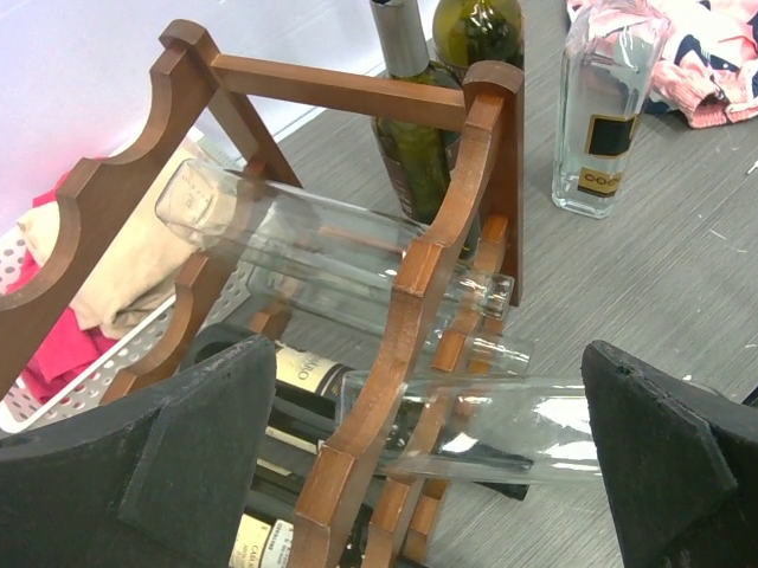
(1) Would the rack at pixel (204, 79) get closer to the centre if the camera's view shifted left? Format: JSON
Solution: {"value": "yes"}
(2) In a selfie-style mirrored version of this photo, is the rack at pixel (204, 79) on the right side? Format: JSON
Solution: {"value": "yes"}
